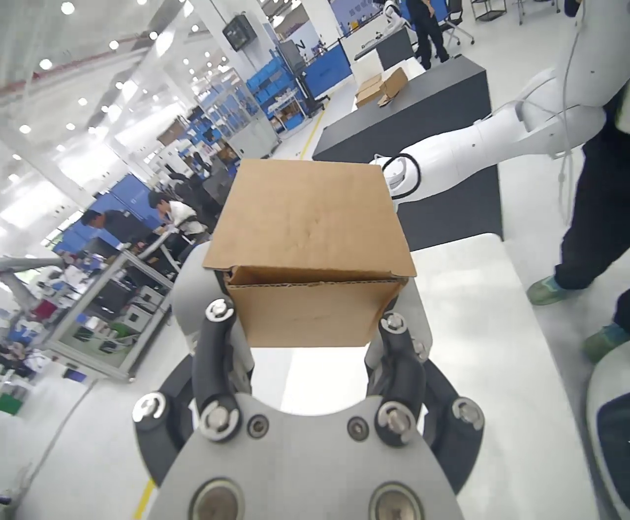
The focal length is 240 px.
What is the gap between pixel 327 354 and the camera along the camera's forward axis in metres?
0.651

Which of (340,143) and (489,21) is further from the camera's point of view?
(489,21)

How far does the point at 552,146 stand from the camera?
0.335 meters

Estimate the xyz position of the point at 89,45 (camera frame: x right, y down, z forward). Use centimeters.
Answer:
(-471.7, -470.3, 443.9)

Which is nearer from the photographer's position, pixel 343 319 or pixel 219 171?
pixel 343 319

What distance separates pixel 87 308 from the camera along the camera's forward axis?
253.7cm

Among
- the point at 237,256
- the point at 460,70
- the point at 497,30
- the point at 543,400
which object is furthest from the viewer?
the point at 497,30

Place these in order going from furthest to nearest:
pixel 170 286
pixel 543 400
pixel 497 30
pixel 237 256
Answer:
pixel 497 30
pixel 170 286
pixel 543 400
pixel 237 256

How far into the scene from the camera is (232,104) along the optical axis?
514.4cm

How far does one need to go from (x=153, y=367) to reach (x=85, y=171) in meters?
5.650

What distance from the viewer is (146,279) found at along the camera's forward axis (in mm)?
2905

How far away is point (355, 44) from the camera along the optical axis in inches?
195.39

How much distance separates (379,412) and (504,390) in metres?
0.514

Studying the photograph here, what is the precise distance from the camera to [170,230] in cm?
281.1

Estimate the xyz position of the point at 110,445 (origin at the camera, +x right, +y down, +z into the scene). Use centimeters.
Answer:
(-172.4, 160.6, 189.0)

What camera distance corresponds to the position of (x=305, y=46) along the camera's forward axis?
564.5 centimetres

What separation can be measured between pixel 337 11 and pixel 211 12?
289.4cm

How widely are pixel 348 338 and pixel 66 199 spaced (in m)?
7.276

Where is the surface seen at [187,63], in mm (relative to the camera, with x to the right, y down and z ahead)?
(-3065, -5110, 5696)

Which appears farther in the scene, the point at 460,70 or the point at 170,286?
the point at 170,286

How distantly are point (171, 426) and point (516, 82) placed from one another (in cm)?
361.1

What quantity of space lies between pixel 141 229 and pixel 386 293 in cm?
327.0

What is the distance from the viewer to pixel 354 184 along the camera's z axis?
11.8 centimetres
